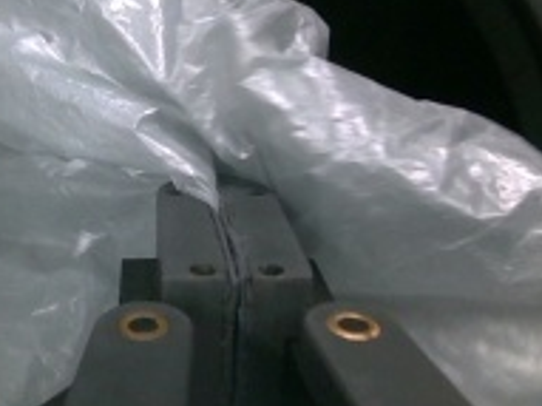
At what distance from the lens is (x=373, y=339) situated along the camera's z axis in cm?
7.2

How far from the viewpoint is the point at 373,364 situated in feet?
0.22

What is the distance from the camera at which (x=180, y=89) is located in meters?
0.11

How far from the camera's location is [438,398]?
0.210 ft

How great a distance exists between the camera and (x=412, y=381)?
6.6 centimetres

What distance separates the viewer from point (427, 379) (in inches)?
2.63

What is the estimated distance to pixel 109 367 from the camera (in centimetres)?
6.3
